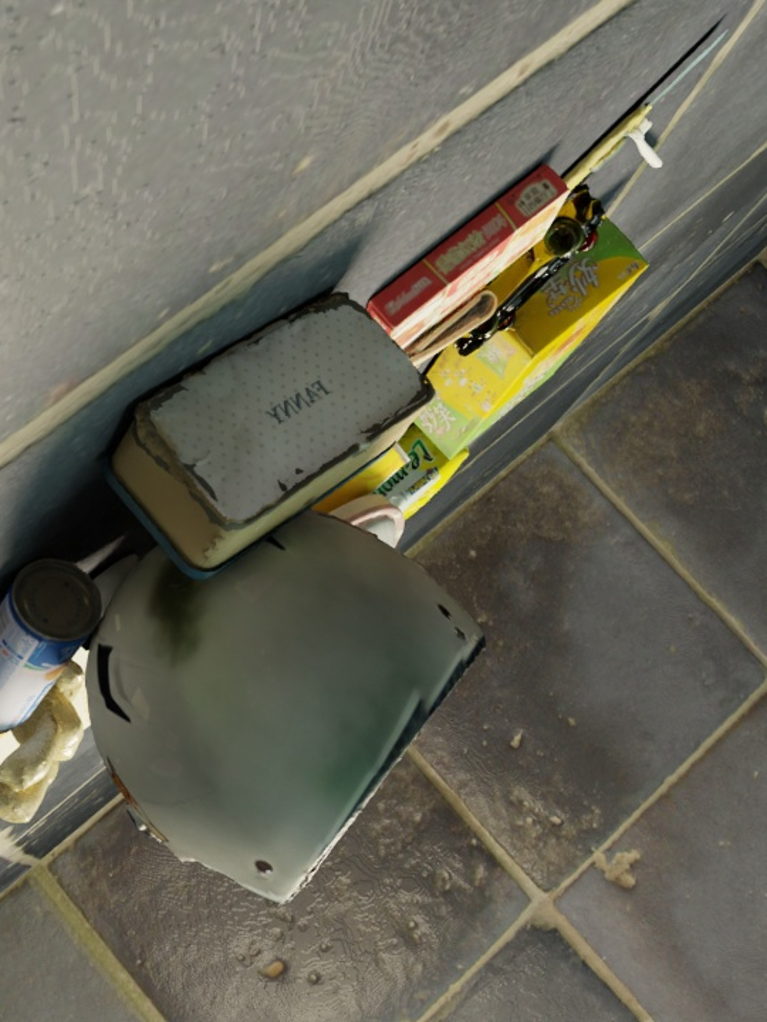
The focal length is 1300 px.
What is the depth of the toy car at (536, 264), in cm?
97.6
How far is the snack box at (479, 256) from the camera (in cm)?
84.4
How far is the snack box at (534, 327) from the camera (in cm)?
115.3
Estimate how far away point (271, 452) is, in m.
0.651
